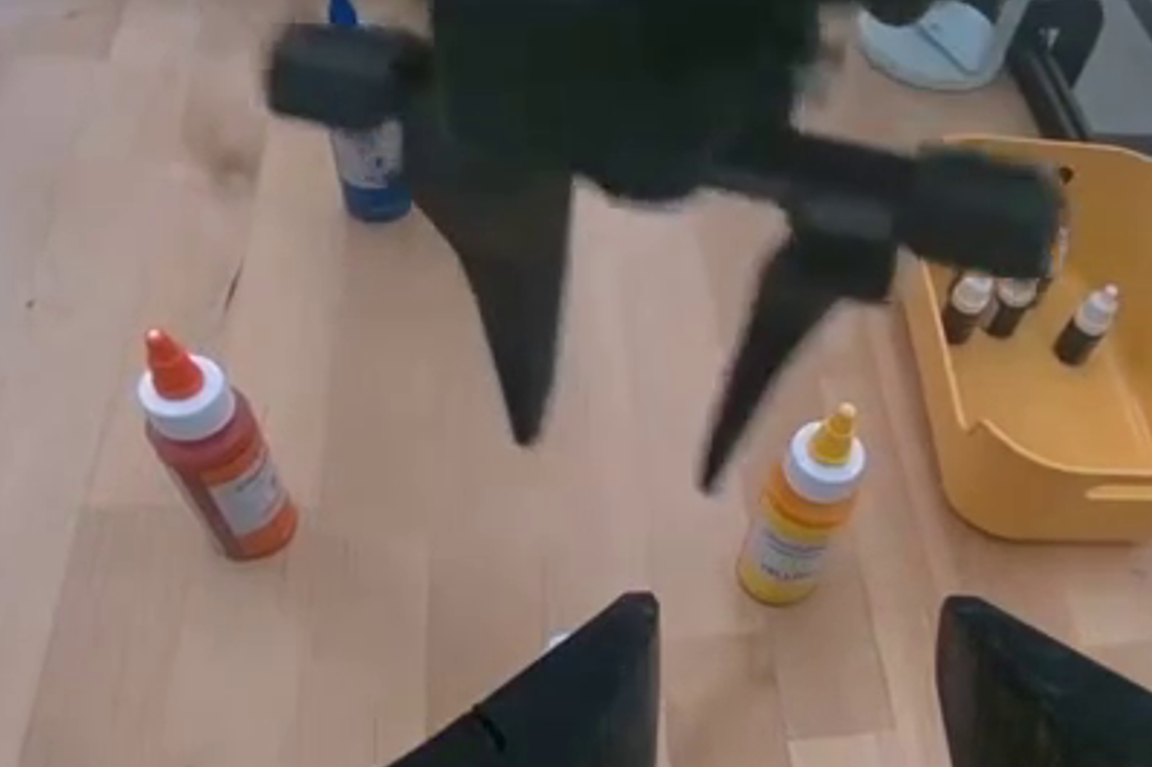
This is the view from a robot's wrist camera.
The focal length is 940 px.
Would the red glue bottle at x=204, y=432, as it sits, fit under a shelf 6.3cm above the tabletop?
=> no
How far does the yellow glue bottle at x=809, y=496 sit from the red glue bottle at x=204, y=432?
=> 21.0cm
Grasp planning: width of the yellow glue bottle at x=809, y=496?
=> 3.1cm
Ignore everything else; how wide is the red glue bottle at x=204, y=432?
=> 3.5cm
